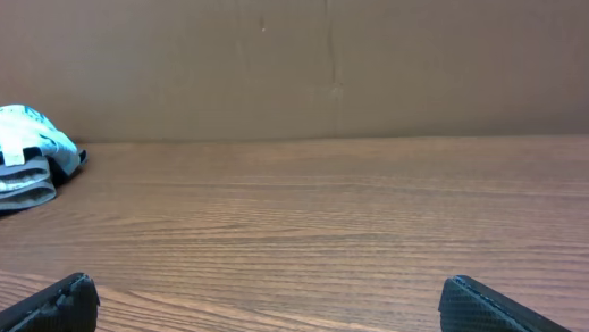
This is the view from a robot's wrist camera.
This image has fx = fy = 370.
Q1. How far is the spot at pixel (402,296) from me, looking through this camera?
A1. 0.326 m

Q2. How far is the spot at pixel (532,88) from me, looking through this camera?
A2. 0.544 m

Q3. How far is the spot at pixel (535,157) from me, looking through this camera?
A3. 0.511 m

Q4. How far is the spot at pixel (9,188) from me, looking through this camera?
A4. 0.520 m

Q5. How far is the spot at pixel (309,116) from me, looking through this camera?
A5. 0.634 m

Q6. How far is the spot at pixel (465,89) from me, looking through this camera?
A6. 0.562 m

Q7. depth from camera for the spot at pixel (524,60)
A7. 0.527 m

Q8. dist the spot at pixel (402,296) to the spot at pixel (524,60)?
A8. 0.397 m

